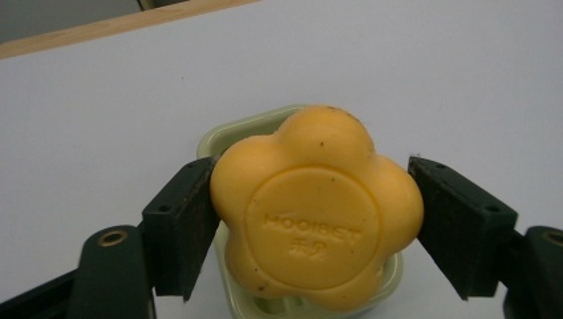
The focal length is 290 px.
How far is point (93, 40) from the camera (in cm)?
28.6
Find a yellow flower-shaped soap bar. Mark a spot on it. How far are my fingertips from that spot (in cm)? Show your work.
Where the fingertips would meet: at (306, 178), depth ≈ 11.4 cm
Yellow flower-shaped soap bar: at (318, 202), depth ≈ 7.3 cm
Forward = object depth - fingertip depth = 7.3 - 11.4 = -4.1 cm
Right of the fingertips ≈ 0.0 cm
Down from the fingertips ≈ 0.3 cm
Total distance = √(forward² + right² + down²) = √((-4.1)² + 0.0² + 0.3²) = 4.1 cm
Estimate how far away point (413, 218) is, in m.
0.08
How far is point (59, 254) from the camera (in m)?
0.17
